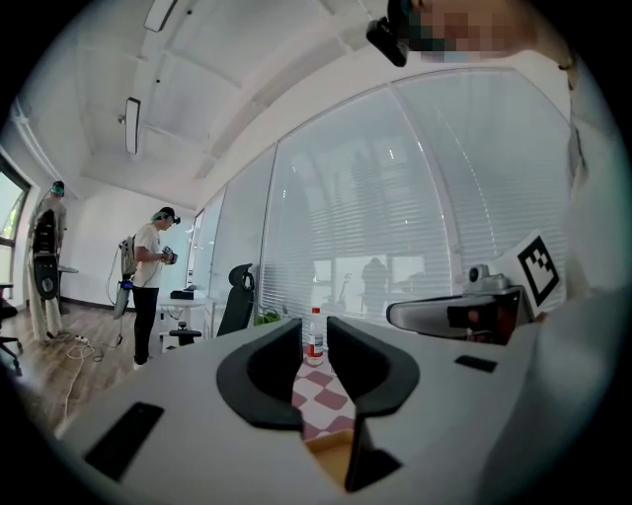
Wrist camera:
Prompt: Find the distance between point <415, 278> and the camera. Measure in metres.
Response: Point <415, 278> appears at a camera distance of 0.507 metres.

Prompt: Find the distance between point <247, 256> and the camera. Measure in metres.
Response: Point <247, 256> appears at a camera distance of 1.168 metres.

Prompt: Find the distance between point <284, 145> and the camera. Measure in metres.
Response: Point <284, 145> appears at a camera distance of 1.191 metres.

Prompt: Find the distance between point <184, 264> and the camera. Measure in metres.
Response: Point <184, 264> appears at a camera distance of 2.727 metres.

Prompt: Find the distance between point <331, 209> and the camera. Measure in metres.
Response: Point <331, 209> appears at a camera distance of 0.786 metres.

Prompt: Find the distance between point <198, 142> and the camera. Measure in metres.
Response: Point <198, 142> appears at a camera distance of 2.068 metres.

